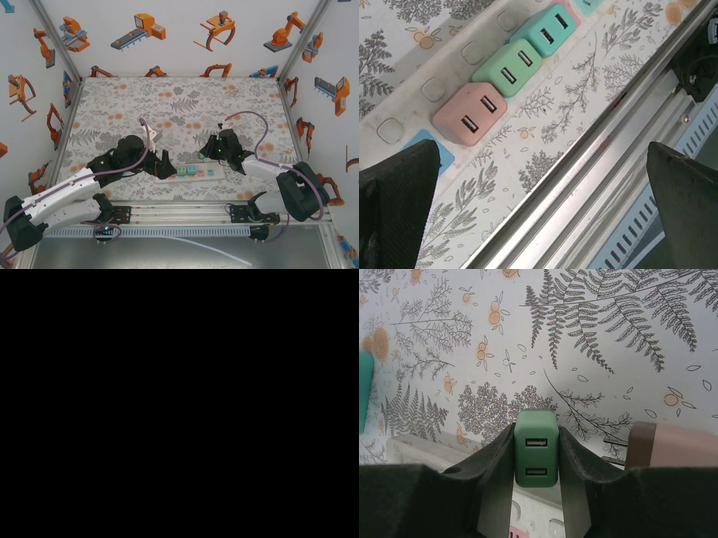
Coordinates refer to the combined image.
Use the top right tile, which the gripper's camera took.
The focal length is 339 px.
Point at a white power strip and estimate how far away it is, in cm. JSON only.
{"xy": [431, 82], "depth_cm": 24.8}
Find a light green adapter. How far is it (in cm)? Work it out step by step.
Position in the image: (509, 68)
Edge pixels: (493, 54), (524, 85)
Apparent span = sqrt((524 - 493)^2 + (85 - 54)^2) = 44 px
True span ≈ 3.0 cm
Depth = focal length * true span / apparent span = 339 * 3.0 / 44 = 23.1 cm
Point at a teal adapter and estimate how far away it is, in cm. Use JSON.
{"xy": [550, 30], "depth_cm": 24.6}
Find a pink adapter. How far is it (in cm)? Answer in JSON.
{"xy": [470, 115], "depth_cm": 21.4}
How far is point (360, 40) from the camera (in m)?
0.255
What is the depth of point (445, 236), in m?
0.279
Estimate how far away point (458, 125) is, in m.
0.210
